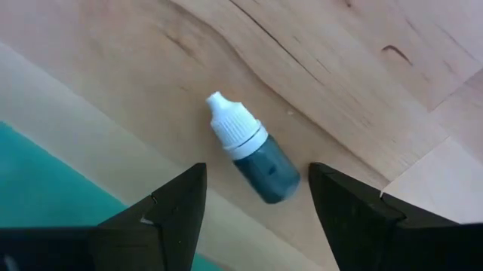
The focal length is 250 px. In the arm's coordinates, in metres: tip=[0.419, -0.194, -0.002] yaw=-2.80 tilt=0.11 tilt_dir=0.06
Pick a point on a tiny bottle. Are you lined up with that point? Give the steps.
Tiny bottle: pixel (252, 153)
Going straight down, the gripper lands at: (263, 175)
Offset right in the picture ≈ -0.004 m
Offset up in the picture ≈ 0.014 m
Picture right, in the arm's axes = (cos(yaw), sin(yaw)) = (cos(-2.80), sin(-2.80)) = (-0.942, -0.335)
Picture up, in the arm's axes = (-sin(yaw), cos(yaw)) = (0.335, -0.942)
Move = offset right × picture right + offset up × picture up = -0.004 × (-0.942, -0.335) + 0.014 × (0.335, -0.942) = (0.008, -0.012) m
Goal = tip + move = (0.419, -0.194) + (0.008, -0.012) = (0.427, -0.206) m
Length of the move = √(0.008² + (-0.012)²) = 0.014 m
Lined up (within 0.02 m)? 0.014 < 0.02, so yes
